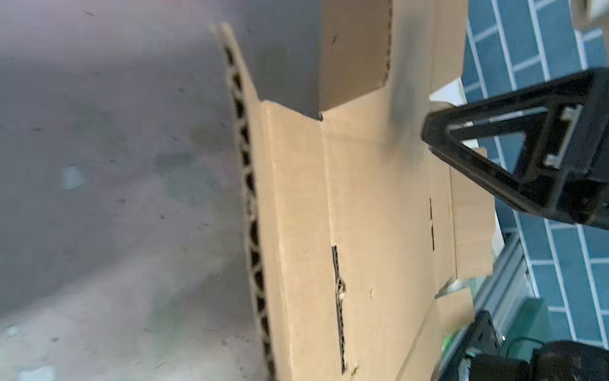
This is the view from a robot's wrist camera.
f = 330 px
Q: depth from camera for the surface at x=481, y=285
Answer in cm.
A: 49.7 cm
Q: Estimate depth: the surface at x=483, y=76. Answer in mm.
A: 599 mm
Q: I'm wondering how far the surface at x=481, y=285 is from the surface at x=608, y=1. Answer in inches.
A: 15.1 in
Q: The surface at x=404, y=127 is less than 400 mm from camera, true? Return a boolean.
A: true
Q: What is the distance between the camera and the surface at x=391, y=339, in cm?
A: 20.7 cm
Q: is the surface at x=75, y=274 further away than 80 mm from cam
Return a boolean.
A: true
